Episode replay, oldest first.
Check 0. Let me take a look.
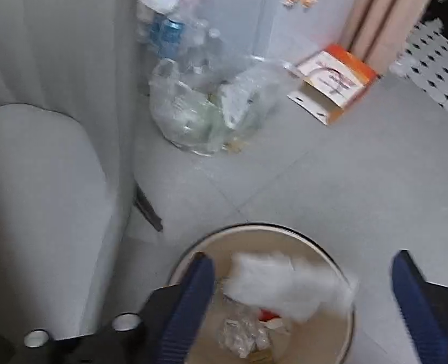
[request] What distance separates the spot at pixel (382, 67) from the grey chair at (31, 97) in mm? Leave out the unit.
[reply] 1151
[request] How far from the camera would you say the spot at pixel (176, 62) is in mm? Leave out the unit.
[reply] 810
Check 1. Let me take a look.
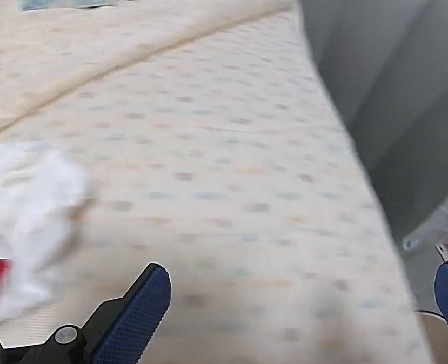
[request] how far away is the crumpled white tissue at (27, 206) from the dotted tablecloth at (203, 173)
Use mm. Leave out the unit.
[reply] 122
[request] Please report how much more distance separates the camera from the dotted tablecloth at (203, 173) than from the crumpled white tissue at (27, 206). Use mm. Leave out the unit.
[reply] 66
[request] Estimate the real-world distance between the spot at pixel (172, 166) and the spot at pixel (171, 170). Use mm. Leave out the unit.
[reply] 4
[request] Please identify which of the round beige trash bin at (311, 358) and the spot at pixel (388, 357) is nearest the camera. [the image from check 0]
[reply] round beige trash bin at (311, 358)
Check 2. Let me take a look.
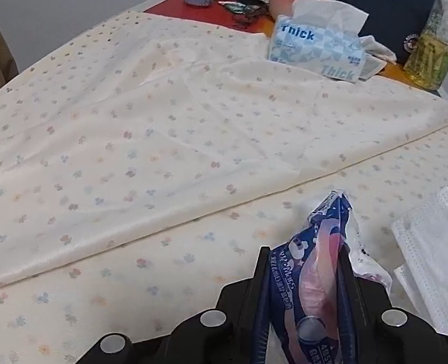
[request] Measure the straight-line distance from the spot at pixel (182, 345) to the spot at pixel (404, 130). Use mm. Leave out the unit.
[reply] 389
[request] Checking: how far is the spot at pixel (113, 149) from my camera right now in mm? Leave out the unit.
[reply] 284
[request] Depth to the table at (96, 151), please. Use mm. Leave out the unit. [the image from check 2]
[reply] 278
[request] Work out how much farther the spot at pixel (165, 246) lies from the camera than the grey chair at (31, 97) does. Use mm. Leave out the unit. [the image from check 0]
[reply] 366
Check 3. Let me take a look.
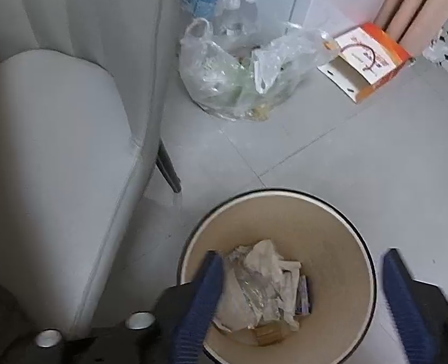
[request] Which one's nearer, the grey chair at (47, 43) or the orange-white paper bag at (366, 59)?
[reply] grey chair
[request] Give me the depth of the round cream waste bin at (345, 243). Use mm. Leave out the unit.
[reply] 421
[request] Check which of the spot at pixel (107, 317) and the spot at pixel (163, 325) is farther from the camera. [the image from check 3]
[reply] spot at pixel (107, 317)
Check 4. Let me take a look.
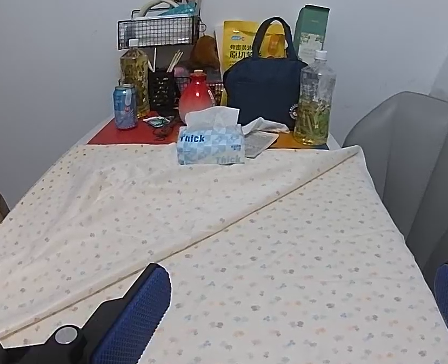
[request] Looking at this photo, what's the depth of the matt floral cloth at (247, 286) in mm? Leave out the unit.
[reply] 399
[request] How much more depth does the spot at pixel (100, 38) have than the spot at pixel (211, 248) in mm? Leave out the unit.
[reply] 642
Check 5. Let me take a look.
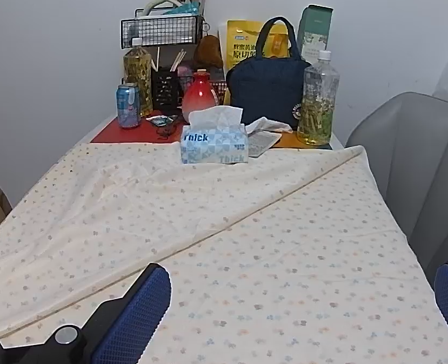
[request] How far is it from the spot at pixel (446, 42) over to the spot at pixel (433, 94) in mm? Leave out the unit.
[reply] 230
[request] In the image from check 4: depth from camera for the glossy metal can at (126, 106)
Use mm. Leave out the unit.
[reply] 855
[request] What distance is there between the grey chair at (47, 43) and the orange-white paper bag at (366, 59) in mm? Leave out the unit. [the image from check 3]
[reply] 905
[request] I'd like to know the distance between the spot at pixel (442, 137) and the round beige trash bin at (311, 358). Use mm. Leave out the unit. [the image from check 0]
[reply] 1056
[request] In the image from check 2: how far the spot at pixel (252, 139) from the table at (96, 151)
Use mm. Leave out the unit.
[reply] 148
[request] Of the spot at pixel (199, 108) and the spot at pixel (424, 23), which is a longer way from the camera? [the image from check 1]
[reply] spot at pixel (424, 23)
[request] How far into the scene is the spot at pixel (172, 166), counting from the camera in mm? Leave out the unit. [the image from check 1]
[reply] 232
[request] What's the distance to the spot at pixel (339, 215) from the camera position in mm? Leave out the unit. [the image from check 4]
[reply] 530
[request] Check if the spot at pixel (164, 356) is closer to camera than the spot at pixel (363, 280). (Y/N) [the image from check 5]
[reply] Y
